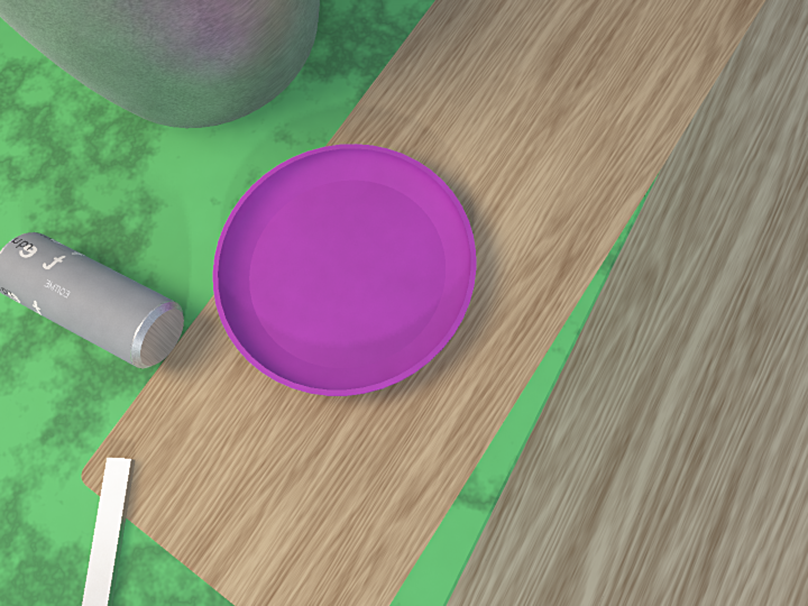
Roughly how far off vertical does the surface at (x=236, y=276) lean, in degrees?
About 63 degrees.

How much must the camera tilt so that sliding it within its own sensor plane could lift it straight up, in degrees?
About 73 degrees.

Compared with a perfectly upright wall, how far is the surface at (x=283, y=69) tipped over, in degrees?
About 14 degrees.

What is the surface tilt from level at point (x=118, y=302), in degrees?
About 16 degrees.

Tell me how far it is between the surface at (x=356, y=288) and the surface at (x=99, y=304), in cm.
About 17.9 centimeters.

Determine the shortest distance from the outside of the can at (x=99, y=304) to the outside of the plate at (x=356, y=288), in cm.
About 2.5 centimeters.

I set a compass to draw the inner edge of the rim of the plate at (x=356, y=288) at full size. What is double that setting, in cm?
About 18.8 centimeters.

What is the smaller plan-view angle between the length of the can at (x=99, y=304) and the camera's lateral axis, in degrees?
About 27 degrees.

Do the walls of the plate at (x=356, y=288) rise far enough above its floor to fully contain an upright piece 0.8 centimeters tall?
Yep.

